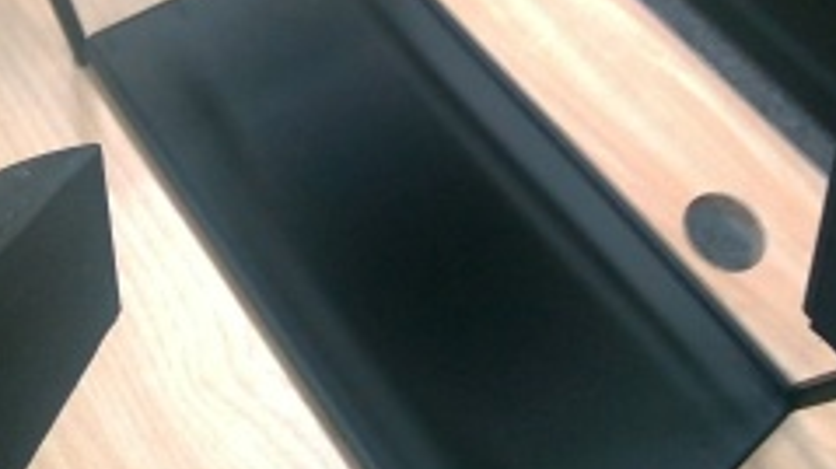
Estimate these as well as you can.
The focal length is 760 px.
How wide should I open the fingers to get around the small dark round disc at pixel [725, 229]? Just about 46 millimeters.
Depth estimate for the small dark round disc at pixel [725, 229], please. Around 436 millimeters.
